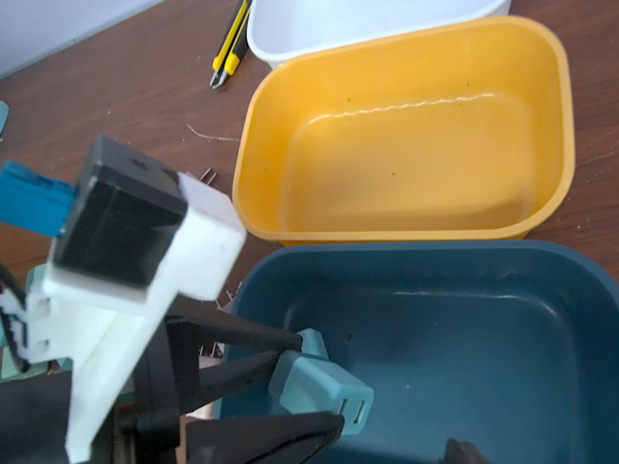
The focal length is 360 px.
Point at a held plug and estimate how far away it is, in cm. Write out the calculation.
Pixel: (320, 389)
Opposite edges: (282, 357), (366, 417)
Size in the image = sqrt((366 - 282)^2 + (417 - 357)^2) = 103 px
Actual size: about 5.6 cm
Depth = focal length * actual size / size in the image = 360 * 5.6 / 103 = 19.6 cm
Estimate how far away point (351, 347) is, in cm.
29.8
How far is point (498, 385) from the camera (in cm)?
25.1
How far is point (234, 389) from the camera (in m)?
0.21
